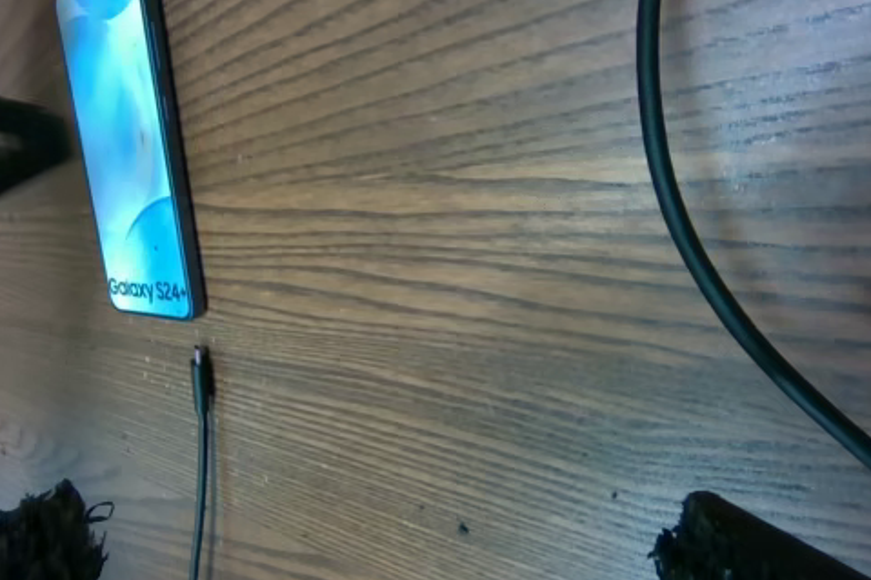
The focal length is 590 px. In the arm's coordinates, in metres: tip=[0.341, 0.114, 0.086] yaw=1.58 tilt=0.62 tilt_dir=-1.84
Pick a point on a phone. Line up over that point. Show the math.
Phone: pixel (104, 6)
Where the gripper would land: (584, 350)
Gap right in the picture ≈ -0.217 m
Gap up in the picture ≈ 0.116 m
Picture right, in the arm's axes = (cos(yaw), sin(yaw)) = (cos(1.58), sin(1.58)) = (-0.009, 1.000)
Picture up, in the arm's axes = (-sin(yaw), cos(yaw)) = (-1.000, -0.009)
Move = gap right * picture right + gap up * picture up = -0.217 * (-0.009, 1.000) + 0.116 * (-1.000, -0.009) = (-0.114, -0.218) m
New position = tip + move = (0.341, 0.114) + (-0.114, -0.218) = (0.227, -0.104) m
Length of the move = sqrt((-0.114)^2 + (-0.218)^2) = 0.246 m
Lined up before moving (within 0.02 m)? 0.246 >= 0.02, so no
